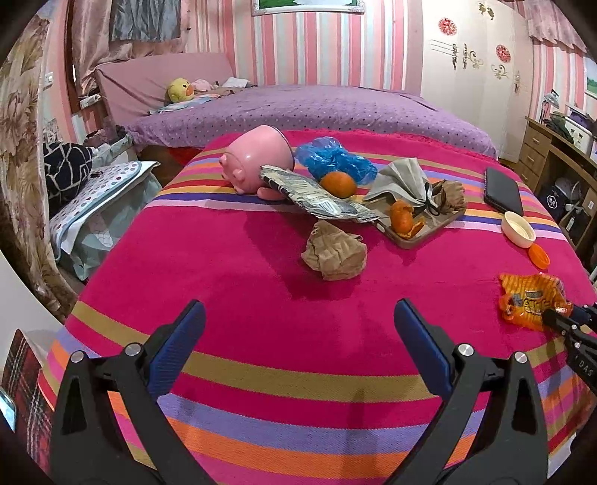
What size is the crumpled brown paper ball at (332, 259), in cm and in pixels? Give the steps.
Physical size ~ 3.8 cm
Edge pixels: (324, 279), (345, 232)
Size in the image = sqrt((345 - 324)**2 + (279 - 232)**2) = 51 px
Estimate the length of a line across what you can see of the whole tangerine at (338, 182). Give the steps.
Physical size ~ 3.6 cm
Edge pixels: (326, 174), (353, 194)
Size in the image = sqrt((353 - 326)**2 + (194 - 174)**2) = 34 px
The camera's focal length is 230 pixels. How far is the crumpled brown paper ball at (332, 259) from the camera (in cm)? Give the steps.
Depth = focal length * physical size / size in the image = 230 * 3.8 / 51 = 17.1 cm
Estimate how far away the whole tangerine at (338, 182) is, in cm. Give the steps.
Depth = focal length * physical size / size in the image = 230 * 3.6 / 34 = 24.4 cm
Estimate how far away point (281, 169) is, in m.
0.25
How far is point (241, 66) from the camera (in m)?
2.29
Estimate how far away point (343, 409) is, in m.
0.11
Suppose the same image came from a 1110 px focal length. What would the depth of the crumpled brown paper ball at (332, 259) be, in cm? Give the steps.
Depth = focal length * physical size / size in the image = 1110 * 3.8 / 51 = 82.7 cm
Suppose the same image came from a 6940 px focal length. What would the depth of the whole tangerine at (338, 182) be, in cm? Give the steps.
Depth = focal length * physical size / size in the image = 6940 * 3.6 / 34 = 734.8 cm
